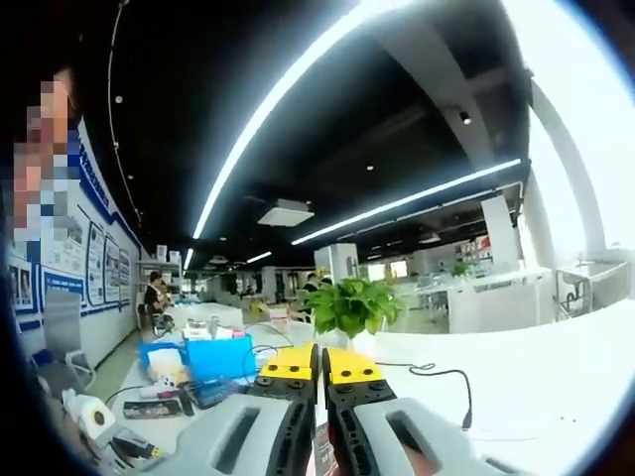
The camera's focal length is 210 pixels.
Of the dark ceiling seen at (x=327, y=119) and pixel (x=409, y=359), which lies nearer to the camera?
pixel (x=409, y=359)
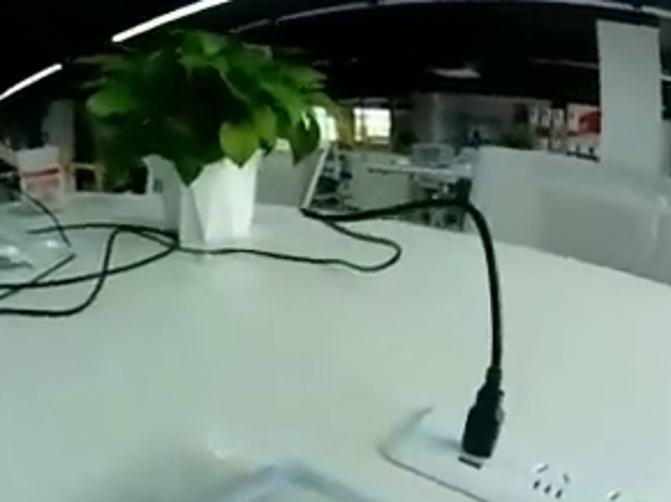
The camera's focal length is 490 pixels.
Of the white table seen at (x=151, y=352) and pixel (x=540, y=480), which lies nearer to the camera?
pixel (x=540, y=480)
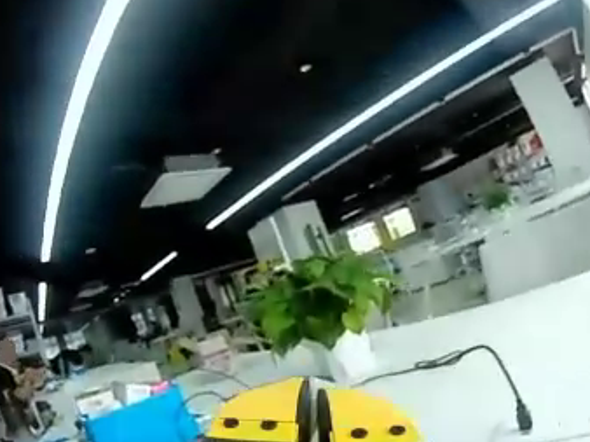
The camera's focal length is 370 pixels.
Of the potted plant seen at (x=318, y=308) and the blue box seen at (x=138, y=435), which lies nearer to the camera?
the blue box
